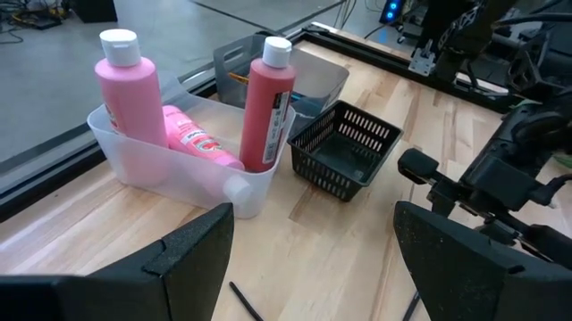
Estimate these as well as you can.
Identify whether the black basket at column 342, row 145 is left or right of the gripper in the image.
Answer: right
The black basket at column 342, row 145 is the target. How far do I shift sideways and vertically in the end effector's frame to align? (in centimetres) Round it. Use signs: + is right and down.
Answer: [7, 7]
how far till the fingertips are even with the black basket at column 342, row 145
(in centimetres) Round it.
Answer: 33
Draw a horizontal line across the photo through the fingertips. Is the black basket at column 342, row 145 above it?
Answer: yes
